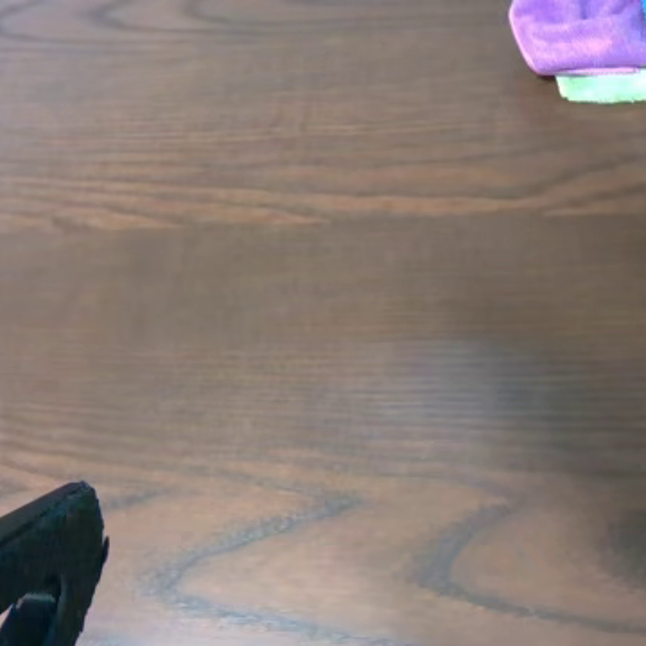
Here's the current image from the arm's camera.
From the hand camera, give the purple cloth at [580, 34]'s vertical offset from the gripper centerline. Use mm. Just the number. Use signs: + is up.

84

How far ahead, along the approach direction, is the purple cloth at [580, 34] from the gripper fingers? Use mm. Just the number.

359

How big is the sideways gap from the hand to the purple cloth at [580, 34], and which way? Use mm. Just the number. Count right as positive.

133

